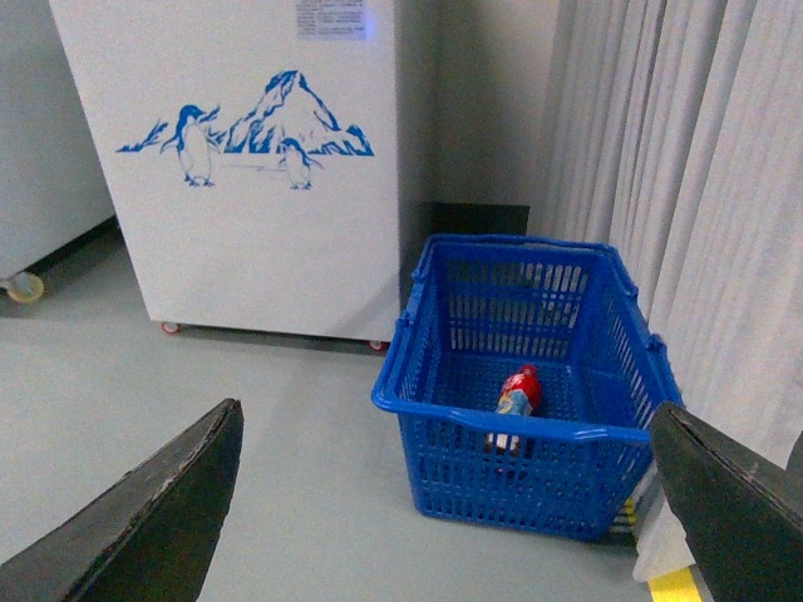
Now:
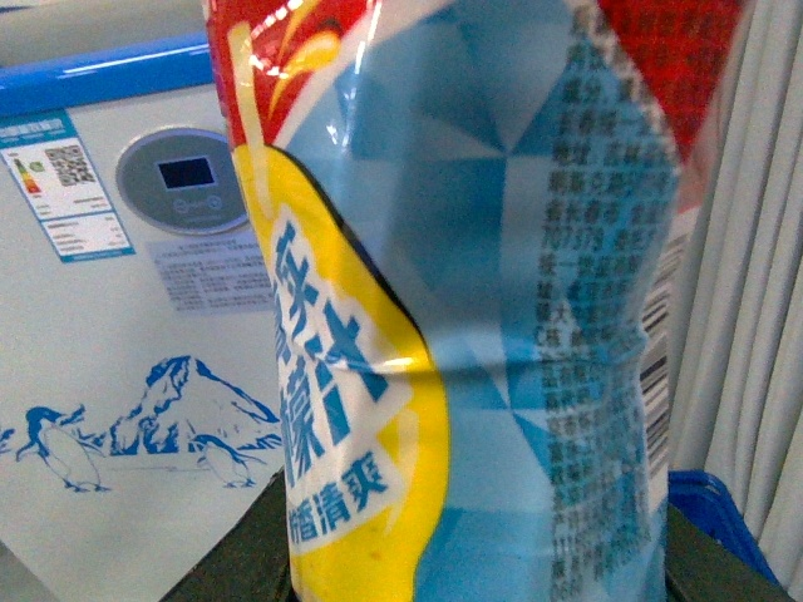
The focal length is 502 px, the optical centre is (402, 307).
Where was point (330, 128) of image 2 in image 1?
out of view
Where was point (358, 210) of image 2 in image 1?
out of view
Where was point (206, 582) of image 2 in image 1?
on the gripper
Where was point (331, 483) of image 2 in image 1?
moved
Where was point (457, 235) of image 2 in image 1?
out of view
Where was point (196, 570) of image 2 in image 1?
on the gripper
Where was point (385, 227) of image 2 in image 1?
out of view
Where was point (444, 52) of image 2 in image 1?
out of view
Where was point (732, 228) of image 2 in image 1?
out of view
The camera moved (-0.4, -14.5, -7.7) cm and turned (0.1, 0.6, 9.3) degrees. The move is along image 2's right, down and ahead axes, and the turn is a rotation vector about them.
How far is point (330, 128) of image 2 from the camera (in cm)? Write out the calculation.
Same point in image 1: out of view, so can't triangulate
Depth ≈ 5.5 cm
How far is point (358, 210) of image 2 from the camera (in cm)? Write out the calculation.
Same point in image 1: out of view, so can't triangulate
Depth ≈ 5.6 cm
